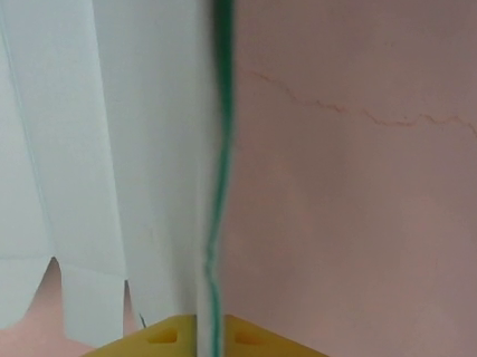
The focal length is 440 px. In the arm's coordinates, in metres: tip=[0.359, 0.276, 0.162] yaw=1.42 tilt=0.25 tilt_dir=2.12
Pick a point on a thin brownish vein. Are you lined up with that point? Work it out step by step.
Thin brownish vein: at (316, 103)
Spot straight below the gripper: (152, 161)
Offset right in the picture ≈ 0.089 m
Offset up in the picture ≈ 0.030 m
Picture right, in the arm's axes = (cos(yaw), sin(yaw)) = (cos(1.42), sin(1.42)) = (0.150, 0.989)
Picture up, in the arm's axes = (-sin(yaw), cos(yaw)) = (-0.989, 0.150)
Move = offset right × picture right + offset up × picture up = 0.089 × (0.150, 0.989) + 0.030 × (-0.989, 0.150) = (-0.016, 0.093) m
Goal = tip + move = (0.359, 0.276) + (-0.016, 0.093) = (0.343, 0.369) m
Length of the move = √((-0.016)² + 0.093²) = 0.094 m
Lined up (within 0.02 m)? 0.094 ≥ 0.02, so no
